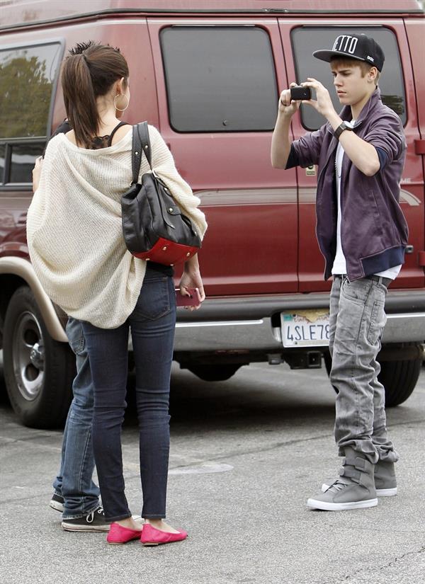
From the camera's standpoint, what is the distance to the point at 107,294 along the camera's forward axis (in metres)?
7.79

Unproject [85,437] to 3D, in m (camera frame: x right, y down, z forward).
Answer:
(-0.47, 0.54, 8.49)

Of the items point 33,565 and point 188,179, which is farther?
point 188,179

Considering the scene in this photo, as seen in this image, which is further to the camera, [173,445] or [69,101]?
[173,445]

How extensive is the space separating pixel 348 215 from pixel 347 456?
0.98 meters

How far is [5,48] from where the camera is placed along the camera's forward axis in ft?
41.9

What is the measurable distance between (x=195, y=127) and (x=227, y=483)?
7.71 ft

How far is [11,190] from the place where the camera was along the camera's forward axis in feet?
40.8

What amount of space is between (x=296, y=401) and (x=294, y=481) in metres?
4.31

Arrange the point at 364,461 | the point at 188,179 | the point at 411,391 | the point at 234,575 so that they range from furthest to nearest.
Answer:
the point at 411,391 → the point at 188,179 → the point at 364,461 → the point at 234,575

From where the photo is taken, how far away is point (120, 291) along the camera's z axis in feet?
25.4

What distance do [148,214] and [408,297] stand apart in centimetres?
471

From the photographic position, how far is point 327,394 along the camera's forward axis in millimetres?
14730

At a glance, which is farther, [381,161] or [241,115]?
[241,115]

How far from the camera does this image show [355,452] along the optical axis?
9102 millimetres

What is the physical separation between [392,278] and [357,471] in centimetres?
78

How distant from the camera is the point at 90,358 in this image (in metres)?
7.97

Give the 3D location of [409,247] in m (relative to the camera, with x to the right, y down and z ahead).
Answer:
(1.04, -0.24, 12.07)

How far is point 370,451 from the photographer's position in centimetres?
908

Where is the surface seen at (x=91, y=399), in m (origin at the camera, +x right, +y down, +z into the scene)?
(-0.45, 0.40, 8.46)

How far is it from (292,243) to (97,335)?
3.99 m

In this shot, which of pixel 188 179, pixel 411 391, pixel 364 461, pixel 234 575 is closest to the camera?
pixel 234 575

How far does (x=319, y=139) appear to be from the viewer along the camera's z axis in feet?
31.1
